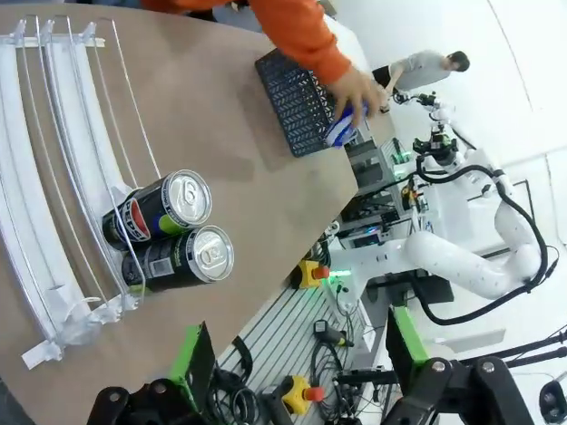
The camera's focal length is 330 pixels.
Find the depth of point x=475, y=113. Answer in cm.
around 366.5 cm
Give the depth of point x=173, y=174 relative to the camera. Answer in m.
around 0.298 m
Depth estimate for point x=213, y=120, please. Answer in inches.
around 23.6 in
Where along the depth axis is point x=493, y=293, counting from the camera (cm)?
around 79.8 cm
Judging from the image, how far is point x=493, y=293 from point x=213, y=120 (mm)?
around 868 mm
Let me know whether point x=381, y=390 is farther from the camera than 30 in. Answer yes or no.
yes
